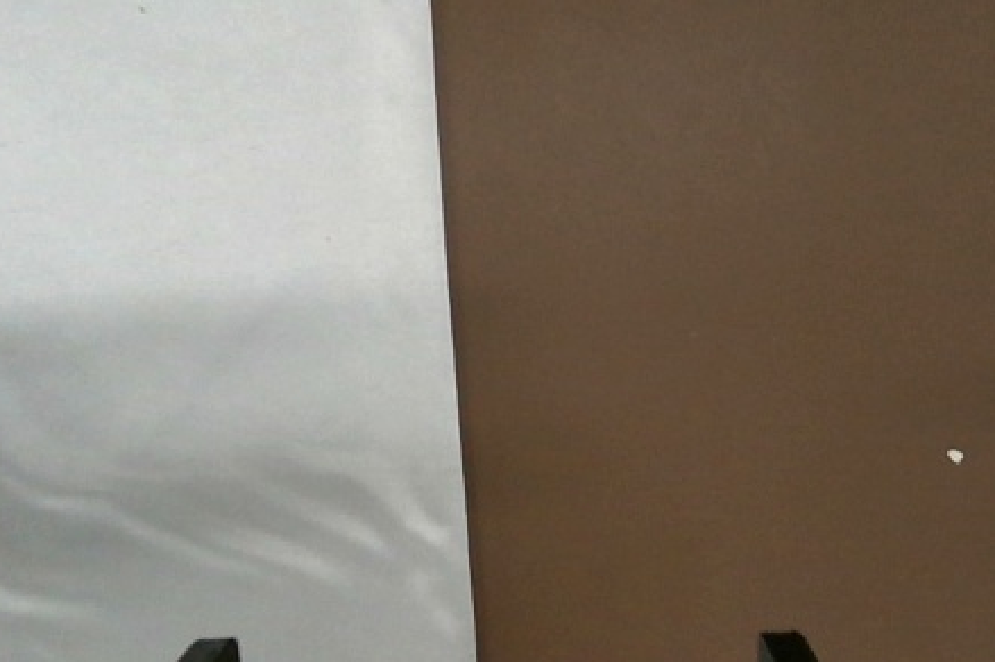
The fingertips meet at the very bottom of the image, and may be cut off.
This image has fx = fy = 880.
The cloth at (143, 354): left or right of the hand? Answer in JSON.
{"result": "left"}

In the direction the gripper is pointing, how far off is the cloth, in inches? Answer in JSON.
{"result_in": 12.4}

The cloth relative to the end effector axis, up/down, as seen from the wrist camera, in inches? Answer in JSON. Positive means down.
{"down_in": -0.3}

